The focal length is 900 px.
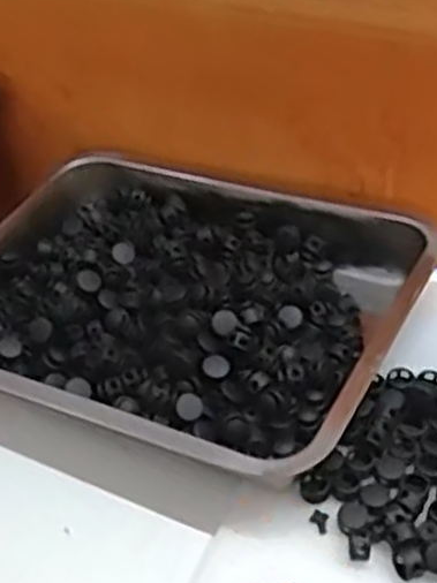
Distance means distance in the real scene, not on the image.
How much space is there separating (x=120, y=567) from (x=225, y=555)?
0.195ft

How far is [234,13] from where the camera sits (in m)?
0.60

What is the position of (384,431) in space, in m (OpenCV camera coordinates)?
(0.096, 0.081, 0.518)

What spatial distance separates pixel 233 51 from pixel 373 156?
0.12 m

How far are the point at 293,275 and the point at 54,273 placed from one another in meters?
0.17

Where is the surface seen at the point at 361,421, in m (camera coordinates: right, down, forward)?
(0.084, 0.076, 0.524)

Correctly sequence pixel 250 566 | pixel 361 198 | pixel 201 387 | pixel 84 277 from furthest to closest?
pixel 361 198, pixel 84 277, pixel 201 387, pixel 250 566

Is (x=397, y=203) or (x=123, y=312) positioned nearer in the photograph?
(x=123, y=312)

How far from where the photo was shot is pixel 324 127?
2.078 ft

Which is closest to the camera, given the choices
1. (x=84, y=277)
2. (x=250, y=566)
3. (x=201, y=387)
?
(x=250, y=566)

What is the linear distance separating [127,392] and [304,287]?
0.14 m

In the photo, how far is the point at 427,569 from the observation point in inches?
17.74

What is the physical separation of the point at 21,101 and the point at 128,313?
10.53 inches

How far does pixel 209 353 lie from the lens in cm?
54.6

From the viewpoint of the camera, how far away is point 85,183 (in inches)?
28.33

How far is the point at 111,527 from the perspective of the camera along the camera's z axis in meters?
0.51

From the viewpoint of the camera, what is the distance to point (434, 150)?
0.61 m

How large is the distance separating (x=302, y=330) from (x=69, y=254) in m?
0.19

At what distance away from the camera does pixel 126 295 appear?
58.8 cm

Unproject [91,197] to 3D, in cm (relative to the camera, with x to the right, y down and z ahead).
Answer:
(-10.1, -7.4, 72.1)

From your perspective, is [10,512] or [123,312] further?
[123,312]

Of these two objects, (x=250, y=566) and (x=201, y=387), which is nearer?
(x=250, y=566)

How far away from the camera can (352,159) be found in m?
0.64
